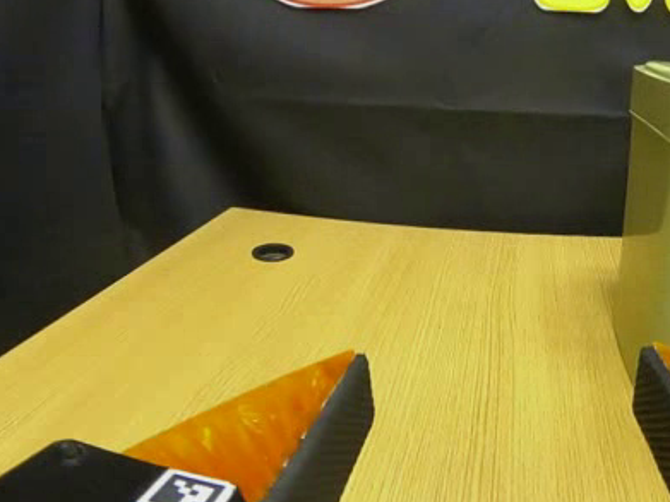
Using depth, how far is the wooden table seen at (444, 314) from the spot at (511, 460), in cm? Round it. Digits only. 23
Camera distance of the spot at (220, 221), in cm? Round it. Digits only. 83
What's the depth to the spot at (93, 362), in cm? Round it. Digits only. 48
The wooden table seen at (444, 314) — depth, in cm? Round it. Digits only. 56
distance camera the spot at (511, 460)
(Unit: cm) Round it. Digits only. 36
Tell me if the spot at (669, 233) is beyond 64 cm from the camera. nope
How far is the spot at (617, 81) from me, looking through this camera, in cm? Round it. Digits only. 69
